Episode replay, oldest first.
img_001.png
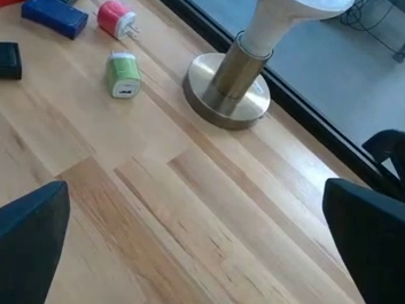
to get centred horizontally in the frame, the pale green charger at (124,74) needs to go right.
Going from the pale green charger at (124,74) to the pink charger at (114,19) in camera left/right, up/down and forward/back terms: 0.018 metres left, 0.069 metres up and 0.054 metres forward.
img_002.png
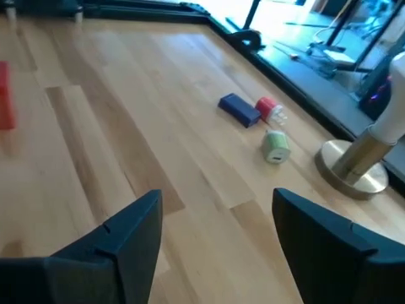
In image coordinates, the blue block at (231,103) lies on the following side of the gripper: right.
